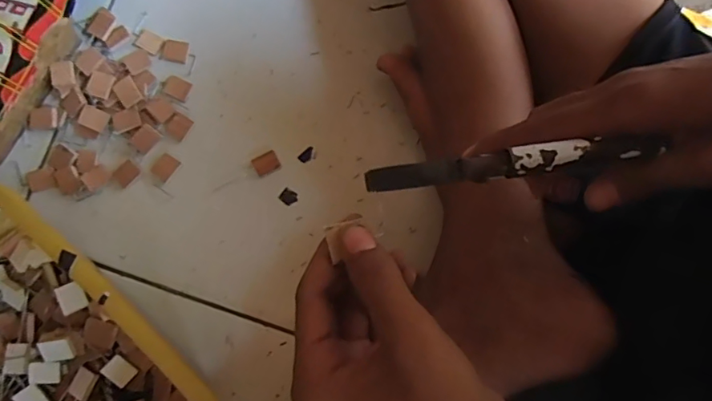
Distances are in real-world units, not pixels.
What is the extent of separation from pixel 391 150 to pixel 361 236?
0.26 m

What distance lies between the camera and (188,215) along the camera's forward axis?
0.48 metres

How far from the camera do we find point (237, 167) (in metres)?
0.49

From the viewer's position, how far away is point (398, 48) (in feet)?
1.64

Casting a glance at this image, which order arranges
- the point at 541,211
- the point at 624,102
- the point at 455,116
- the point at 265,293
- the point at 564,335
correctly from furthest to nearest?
the point at 265,293, the point at 455,116, the point at 541,211, the point at 564,335, the point at 624,102

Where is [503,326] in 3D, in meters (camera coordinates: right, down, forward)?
(0.101, 0.086, 0.347)

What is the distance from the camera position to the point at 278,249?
18.85 inches

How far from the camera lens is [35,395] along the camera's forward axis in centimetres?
41.0

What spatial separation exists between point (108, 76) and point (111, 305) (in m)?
0.24

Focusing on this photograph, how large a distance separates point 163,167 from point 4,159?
0.495 ft

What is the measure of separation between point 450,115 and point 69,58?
0.36 m

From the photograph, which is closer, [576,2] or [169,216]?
[576,2]

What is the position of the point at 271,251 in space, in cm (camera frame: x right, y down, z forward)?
(-8.0, 4.8, 47.9)

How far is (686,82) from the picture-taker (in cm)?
24.0

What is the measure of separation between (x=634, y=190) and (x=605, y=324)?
11.6 cm

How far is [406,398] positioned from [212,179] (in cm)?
33.1

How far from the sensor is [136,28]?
50.4cm

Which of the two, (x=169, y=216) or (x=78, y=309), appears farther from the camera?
(x=169, y=216)

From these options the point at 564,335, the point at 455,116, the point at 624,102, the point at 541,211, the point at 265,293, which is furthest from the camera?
the point at 265,293

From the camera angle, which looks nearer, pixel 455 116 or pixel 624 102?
pixel 624 102

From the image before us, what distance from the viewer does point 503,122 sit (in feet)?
1.33

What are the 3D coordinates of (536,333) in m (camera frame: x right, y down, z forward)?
(0.122, 0.090, 0.343)

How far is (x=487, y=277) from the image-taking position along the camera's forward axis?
1.187 ft
